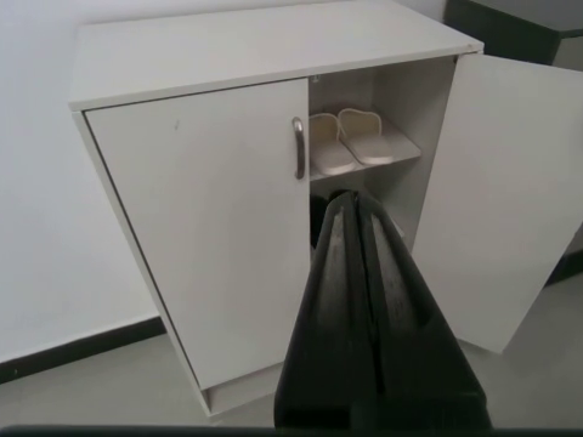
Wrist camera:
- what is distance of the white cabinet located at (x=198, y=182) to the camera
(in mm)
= 540
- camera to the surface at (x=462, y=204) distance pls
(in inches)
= 28
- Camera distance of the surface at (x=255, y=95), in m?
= 0.50
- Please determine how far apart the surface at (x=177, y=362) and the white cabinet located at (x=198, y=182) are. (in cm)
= 68
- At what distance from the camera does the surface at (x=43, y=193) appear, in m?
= 0.76
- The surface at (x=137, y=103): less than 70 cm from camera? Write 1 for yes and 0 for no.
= 1
